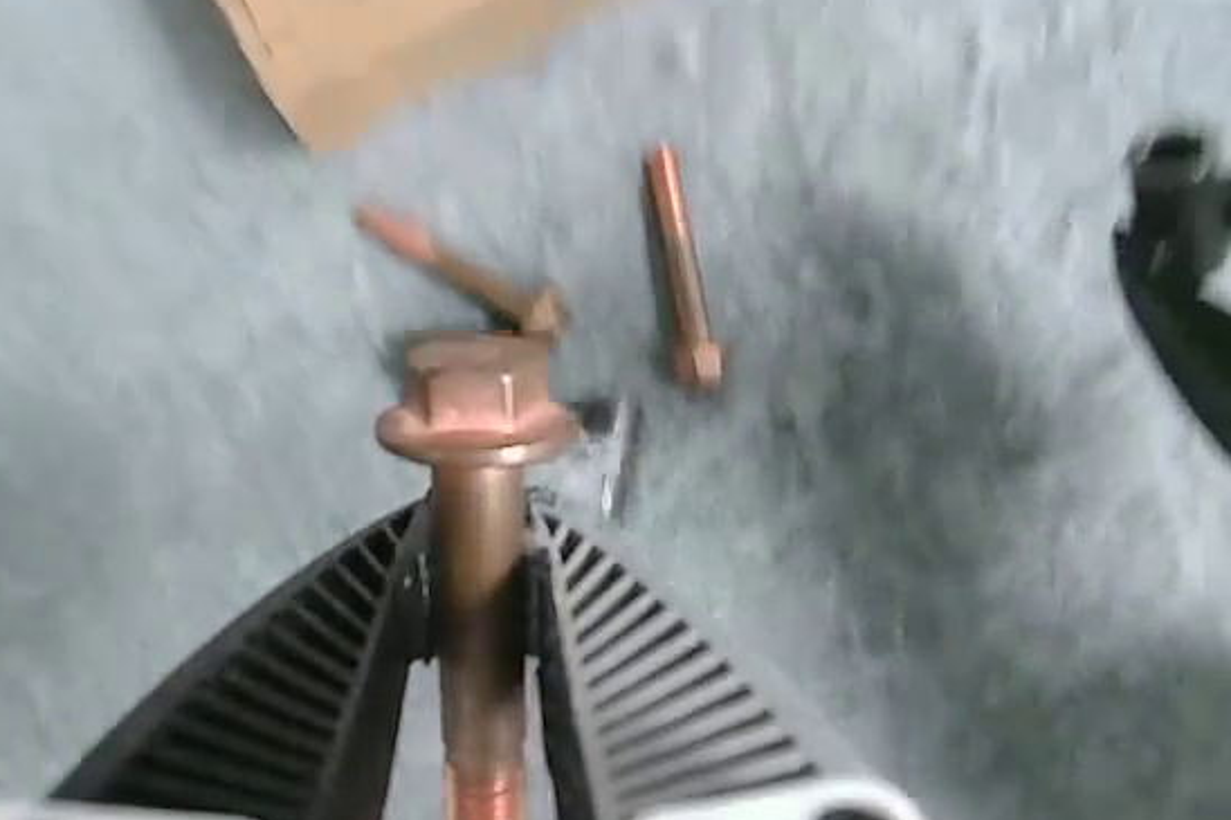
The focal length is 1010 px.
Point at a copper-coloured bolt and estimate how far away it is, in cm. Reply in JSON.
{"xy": [479, 416], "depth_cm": 12.5}
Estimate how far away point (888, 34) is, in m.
0.298
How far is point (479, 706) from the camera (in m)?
0.127
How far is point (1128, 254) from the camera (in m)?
0.220
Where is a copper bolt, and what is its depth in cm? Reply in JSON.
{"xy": [699, 360], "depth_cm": 29.0}
